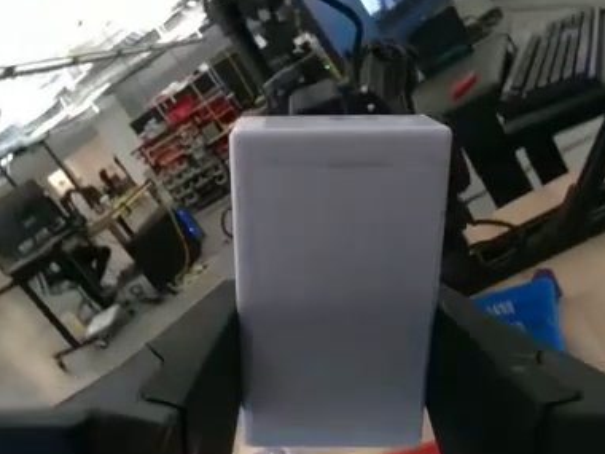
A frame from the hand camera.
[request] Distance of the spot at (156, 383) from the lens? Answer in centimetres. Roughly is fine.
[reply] Roughly 6 cm.
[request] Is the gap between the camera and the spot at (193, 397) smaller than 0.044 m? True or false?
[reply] False.
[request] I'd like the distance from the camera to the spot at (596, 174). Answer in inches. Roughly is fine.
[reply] 23 in, roughly.
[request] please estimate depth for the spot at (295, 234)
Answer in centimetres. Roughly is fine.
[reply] 8 cm from the camera.
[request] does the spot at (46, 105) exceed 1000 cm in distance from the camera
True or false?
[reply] False.
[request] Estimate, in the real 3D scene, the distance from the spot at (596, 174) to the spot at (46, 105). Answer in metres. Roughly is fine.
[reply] Around 4.95 m.
